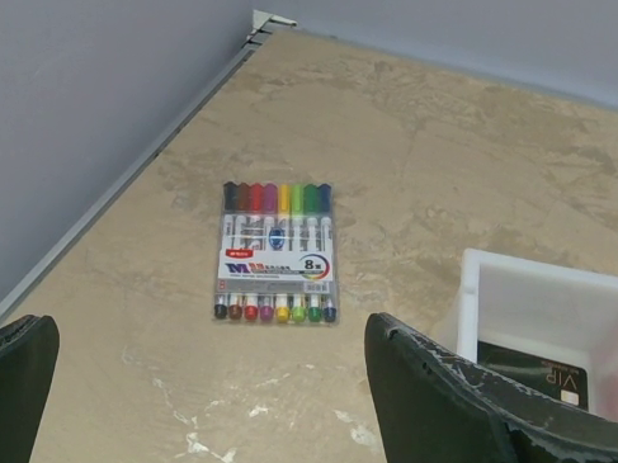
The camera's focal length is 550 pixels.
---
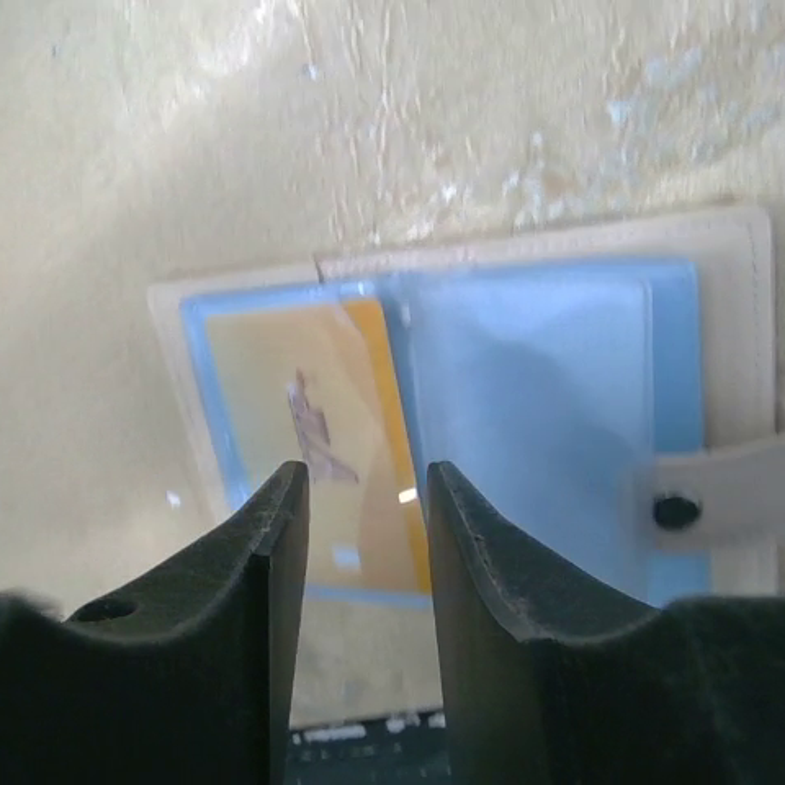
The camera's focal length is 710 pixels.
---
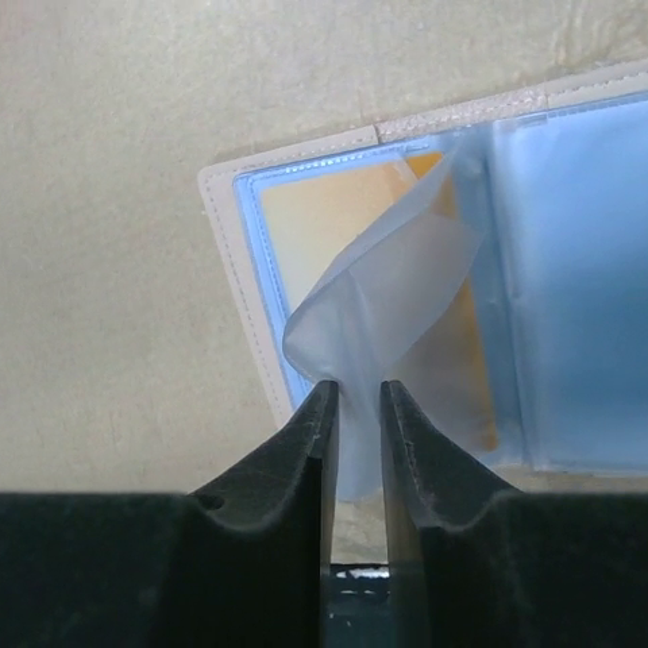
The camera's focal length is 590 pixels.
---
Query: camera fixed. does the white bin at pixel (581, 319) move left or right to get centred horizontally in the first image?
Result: Left
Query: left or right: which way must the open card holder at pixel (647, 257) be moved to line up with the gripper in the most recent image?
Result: Left
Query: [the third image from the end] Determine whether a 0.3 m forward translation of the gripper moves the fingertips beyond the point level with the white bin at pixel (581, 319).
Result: Yes
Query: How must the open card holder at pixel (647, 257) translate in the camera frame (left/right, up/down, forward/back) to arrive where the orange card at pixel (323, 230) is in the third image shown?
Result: Left: 0.081 m; up: 0.012 m; forward: 0.029 m
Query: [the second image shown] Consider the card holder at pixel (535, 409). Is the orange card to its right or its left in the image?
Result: Left
